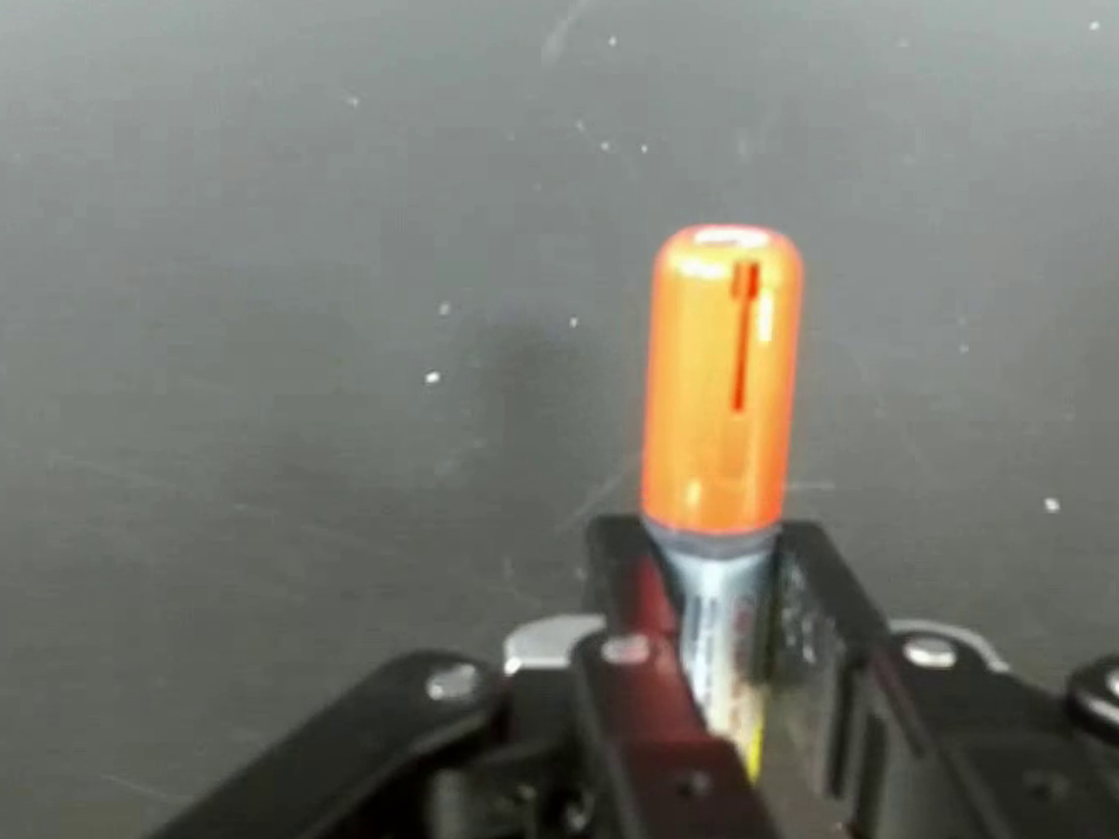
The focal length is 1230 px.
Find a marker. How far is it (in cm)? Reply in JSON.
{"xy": [729, 266], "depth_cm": 14.7}
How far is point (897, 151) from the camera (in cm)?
21.6
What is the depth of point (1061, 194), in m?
0.217
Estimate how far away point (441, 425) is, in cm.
23.2
